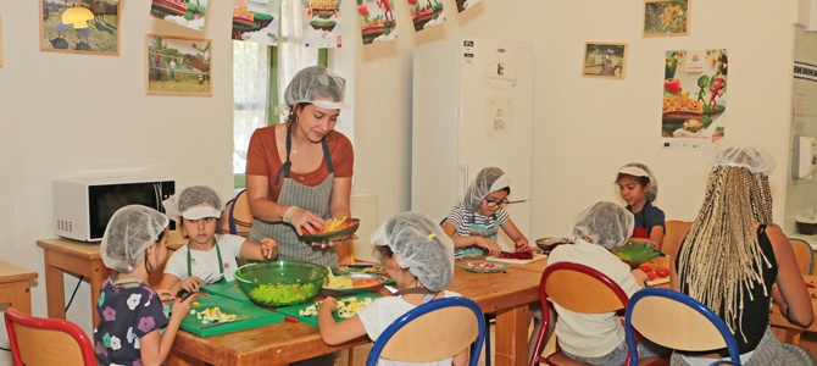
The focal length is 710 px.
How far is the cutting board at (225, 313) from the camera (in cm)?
215.0
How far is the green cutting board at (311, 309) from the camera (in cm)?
219.9
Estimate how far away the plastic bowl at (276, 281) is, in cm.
235.9
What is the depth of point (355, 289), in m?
2.463
